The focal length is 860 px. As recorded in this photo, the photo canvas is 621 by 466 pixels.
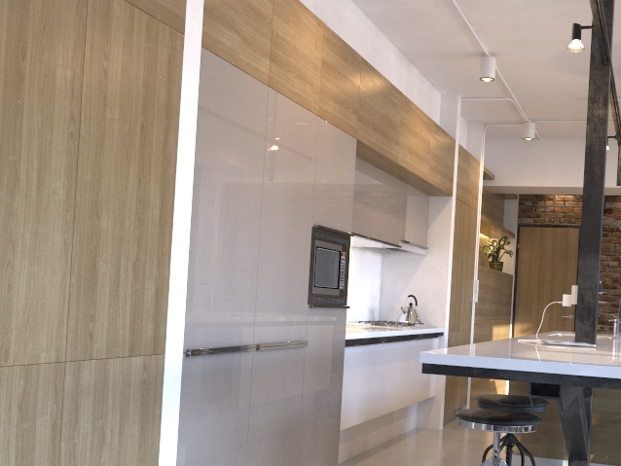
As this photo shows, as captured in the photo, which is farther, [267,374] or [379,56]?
[379,56]

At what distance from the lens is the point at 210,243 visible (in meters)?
3.45

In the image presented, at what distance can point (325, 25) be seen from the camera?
4517 millimetres

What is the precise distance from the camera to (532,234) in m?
10.6

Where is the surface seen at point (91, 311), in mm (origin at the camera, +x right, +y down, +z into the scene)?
(-682, 249, 2754)

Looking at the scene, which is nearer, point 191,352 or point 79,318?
point 79,318

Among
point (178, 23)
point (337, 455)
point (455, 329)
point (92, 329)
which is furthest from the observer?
point (455, 329)

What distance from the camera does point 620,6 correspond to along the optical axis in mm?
5013

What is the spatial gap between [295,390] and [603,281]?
7017mm

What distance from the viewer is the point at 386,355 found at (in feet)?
19.3

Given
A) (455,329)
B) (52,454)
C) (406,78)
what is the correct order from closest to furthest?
1. (52,454)
2. (406,78)
3. (455,329)

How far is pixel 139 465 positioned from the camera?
3.01 m

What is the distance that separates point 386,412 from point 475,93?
9.64ft

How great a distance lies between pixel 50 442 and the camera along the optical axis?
8.45ft

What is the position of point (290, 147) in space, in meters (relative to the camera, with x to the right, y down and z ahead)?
(-0.09, -0.40, 4.14)

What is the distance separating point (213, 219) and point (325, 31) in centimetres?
151

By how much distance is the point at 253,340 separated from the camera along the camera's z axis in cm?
382

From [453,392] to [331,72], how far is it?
155 inches

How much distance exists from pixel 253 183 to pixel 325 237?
3.17ft

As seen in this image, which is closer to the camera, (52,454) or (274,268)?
(52,454)

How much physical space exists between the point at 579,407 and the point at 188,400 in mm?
1602

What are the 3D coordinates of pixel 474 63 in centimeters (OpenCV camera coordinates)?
(122, -126, 643)

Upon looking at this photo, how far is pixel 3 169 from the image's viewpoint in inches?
94.3
